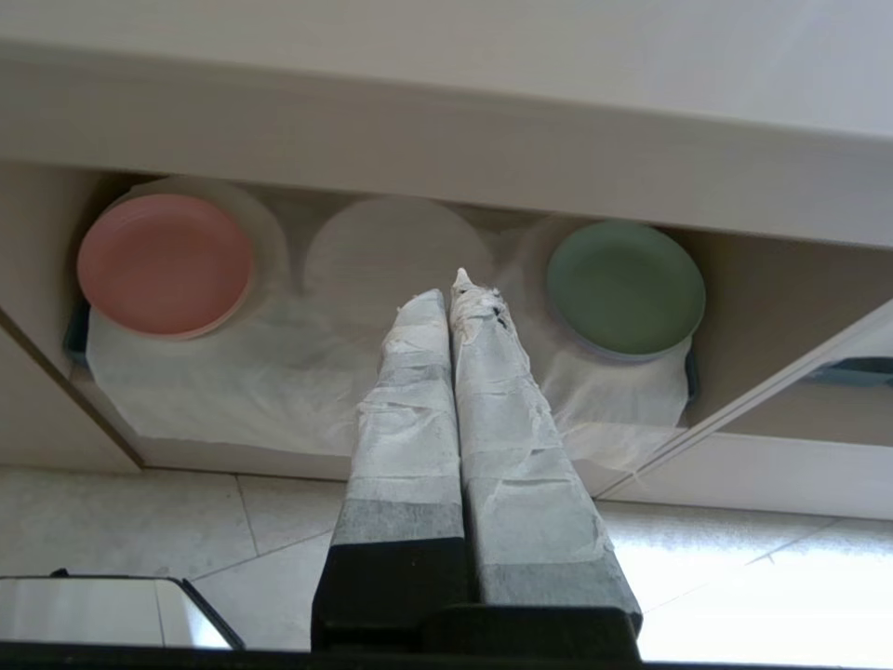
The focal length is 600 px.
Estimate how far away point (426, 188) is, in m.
0.400
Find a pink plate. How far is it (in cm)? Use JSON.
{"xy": [166, 263], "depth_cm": 73.7}
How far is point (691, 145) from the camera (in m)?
0.348
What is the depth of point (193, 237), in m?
0.761
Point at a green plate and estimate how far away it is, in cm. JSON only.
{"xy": [625, 286], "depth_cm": 76.5}
